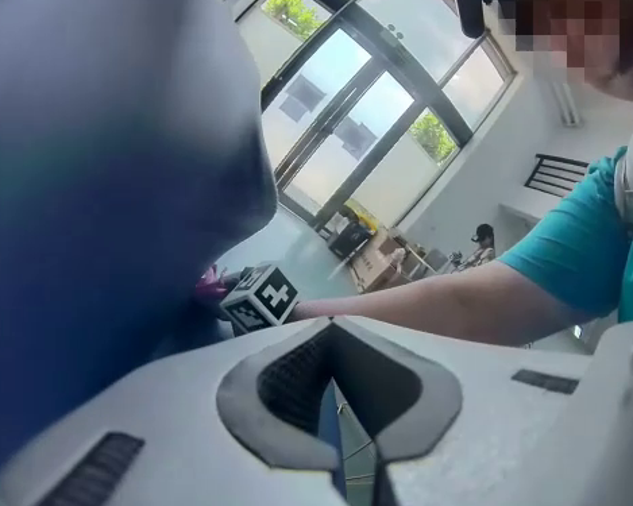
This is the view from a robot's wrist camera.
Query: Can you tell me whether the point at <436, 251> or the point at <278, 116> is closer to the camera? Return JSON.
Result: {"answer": "point at <278, 116>"}
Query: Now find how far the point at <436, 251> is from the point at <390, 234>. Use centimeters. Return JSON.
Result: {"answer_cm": 74}
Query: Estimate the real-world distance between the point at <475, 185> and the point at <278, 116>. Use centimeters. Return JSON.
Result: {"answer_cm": 306}
